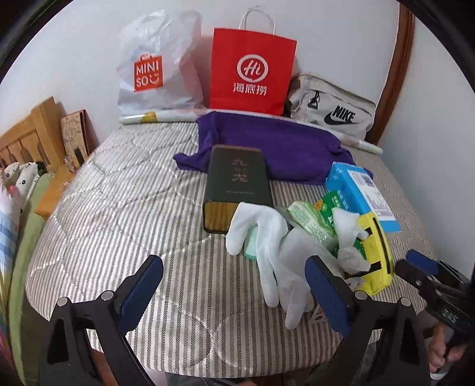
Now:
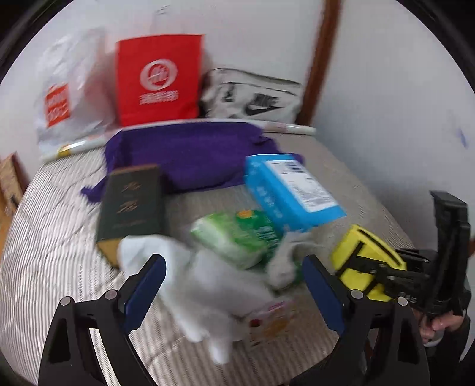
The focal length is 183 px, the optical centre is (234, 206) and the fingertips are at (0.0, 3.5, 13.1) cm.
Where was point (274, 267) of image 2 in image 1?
[348, 255]
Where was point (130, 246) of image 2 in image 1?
[244, 211]
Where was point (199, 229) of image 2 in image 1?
[294, 209]
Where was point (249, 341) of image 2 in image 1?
[315, 313]
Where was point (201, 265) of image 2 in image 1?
[299, 237]
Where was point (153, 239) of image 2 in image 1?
[267, 209]
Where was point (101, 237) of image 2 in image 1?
[210, 198]
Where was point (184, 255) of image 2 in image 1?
[286, 227]
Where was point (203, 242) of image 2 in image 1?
[296, 220]
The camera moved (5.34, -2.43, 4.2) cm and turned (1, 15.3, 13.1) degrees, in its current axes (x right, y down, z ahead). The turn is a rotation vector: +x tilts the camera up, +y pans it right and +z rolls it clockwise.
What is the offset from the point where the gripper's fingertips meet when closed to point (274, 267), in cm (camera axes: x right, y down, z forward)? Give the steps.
Match in image 1: (348, 255)
Lens distortion: large, but it has little effect on this depth
Corrected for the turn = (348, 255) rotated by (-1, -15.3, -13.1) degrees = (296, 233)
Parallax in y = 233 - 267 = -34 px
Pixels from centre = 233 - 206 = 27 px
Depth = (focal length · move down - pixels from centre · move ahead) / parallax = (183 · (-2.43) - 27 · 4.2) / (-34) = (-444.69 - 113.4) / (-34) = -558.09 / (-34) = 16.4 cm
Right of the camera ≈ 3.8 cm
Down from the camera ≈ 5.9 cm
Offset = (right, down, depth) - fingertips = (3.8, 5.9, 16.4) - (0.0, 3.5, 13.1) = (3.8, 2.4, 3.3) cm
Between the fingers? no
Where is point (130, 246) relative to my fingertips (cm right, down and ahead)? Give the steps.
Match in image 1: (244, 211)
Lens distortion: too large to triangulate
Depth ≈ 13.7 cm
Right of the camera ≈ -9.0 cm
Down from the camera ≈ 3.5 cm
Offset = (right, down, depth) - fingertips = (-9.0, 3.5, 13.7) - (0.0, 3.5, 13.1) = (-9.0, 0.0, 0.6) cm
Between the fingers? no
